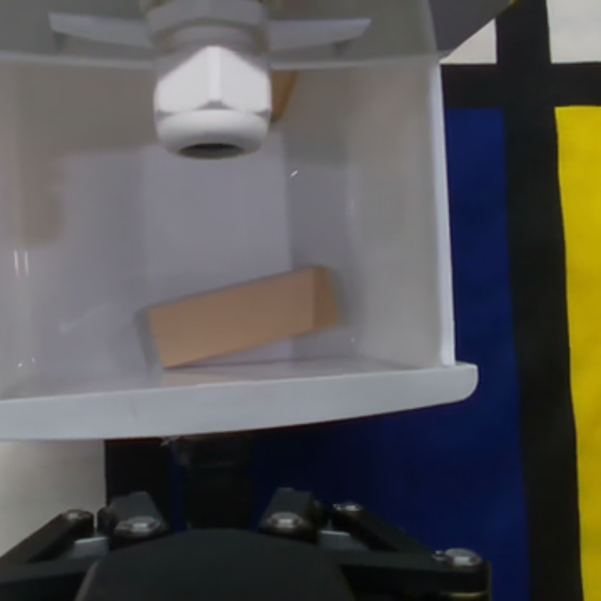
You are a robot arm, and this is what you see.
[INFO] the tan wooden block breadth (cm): 2.7
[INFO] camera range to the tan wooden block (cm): 31.8
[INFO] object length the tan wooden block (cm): 8.1
